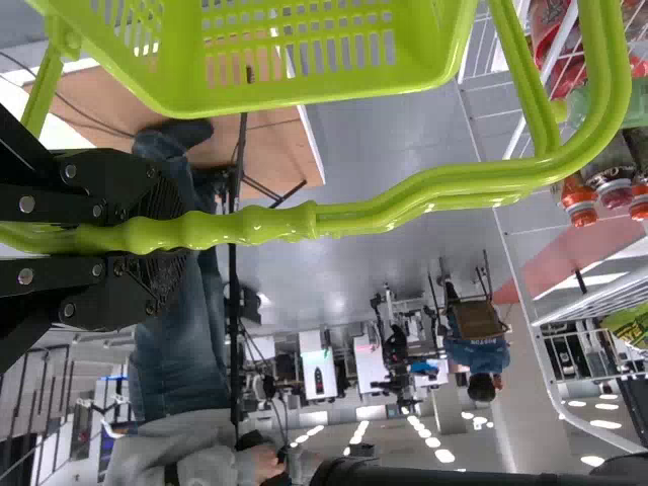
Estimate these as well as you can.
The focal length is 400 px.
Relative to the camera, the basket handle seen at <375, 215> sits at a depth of 0.188m.
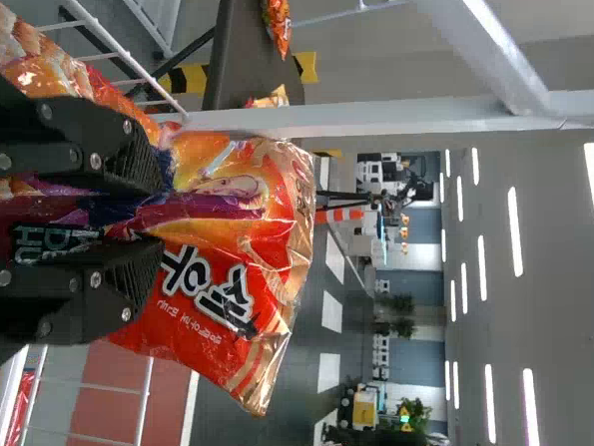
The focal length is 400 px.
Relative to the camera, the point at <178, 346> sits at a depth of 0.190m.
